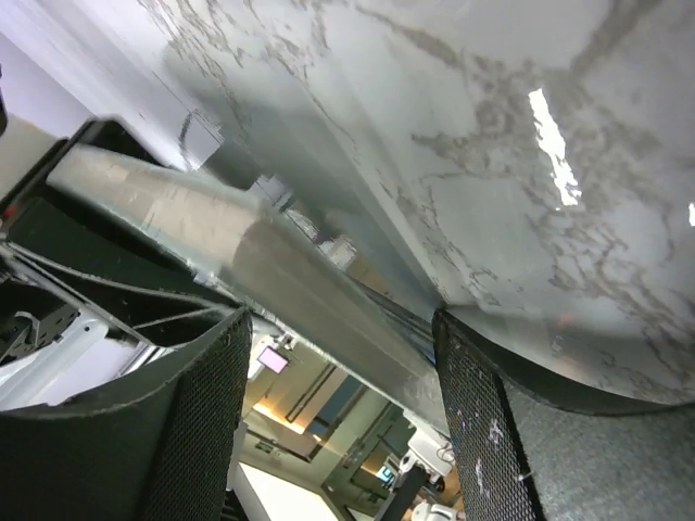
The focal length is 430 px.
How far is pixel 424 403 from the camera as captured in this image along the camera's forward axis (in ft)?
0.46

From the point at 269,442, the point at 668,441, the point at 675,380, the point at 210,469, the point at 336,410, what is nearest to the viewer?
the point at 668,441

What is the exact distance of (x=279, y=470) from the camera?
487.0cm

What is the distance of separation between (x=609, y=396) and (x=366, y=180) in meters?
0.06

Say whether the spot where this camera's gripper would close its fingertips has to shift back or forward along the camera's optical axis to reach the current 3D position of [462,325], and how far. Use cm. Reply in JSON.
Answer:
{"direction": "back", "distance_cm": 2.3}

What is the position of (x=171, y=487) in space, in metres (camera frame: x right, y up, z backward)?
(-0.034, -0.044, -0.081)

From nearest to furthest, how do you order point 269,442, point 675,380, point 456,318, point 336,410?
point 675,380 < point 456,318 < point 269,442 < point 336,410

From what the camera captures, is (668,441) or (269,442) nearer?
(668,441)

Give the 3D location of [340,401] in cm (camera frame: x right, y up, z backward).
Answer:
(-6.0, -171.3, -520.3)

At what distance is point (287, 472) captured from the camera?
4.92 meters

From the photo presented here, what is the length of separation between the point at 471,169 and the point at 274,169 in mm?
100

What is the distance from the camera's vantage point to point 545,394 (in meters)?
0.08

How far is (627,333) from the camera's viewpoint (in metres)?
0.07

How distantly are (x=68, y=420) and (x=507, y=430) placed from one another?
7.3 cm

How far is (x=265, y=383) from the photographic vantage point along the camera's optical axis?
470.7cm

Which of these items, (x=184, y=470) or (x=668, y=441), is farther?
(x=184, y=470)

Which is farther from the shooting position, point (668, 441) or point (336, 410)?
point (336, 410)

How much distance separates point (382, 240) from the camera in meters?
0.13

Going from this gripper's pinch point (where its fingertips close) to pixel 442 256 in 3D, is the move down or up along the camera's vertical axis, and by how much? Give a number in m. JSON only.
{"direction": "up", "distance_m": 0.022}

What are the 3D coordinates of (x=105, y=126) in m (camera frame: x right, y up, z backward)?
(-0.111, 0.063, -0.195)

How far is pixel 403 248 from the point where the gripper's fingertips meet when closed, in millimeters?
43

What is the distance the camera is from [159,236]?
0.344 ft

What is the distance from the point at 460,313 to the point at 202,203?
3.18 inches

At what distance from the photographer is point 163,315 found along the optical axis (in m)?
0.21

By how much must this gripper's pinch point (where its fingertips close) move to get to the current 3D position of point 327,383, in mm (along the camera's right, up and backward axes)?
(-211, -1429, -4887)

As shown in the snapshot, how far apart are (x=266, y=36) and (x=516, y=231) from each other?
53mm

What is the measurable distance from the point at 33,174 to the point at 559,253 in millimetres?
203
